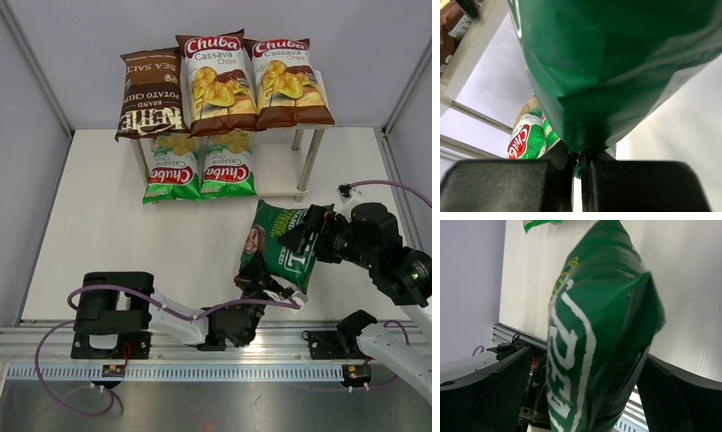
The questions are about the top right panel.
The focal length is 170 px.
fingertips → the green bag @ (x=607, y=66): 10.7 centimetres.
